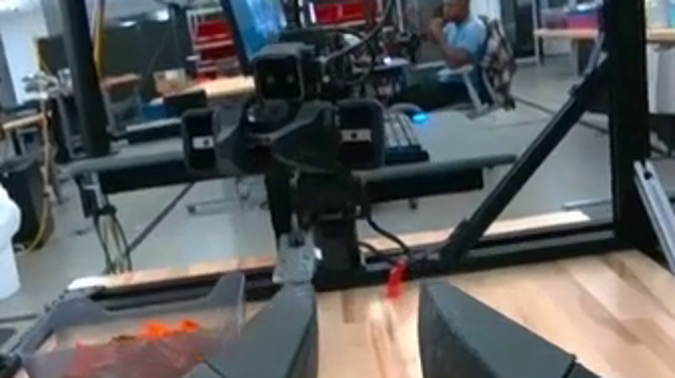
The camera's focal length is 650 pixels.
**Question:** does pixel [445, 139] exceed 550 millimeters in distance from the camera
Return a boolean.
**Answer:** true

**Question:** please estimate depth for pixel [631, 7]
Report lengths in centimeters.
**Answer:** 72.7 centimeters

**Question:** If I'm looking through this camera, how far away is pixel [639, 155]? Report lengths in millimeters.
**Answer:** 772 millimeters

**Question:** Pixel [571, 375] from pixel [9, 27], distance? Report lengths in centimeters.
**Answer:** 536.1 centimeters

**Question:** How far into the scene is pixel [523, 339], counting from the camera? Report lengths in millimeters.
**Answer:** 83 millimeters

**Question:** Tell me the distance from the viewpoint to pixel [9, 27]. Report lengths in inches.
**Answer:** 184.2 inches

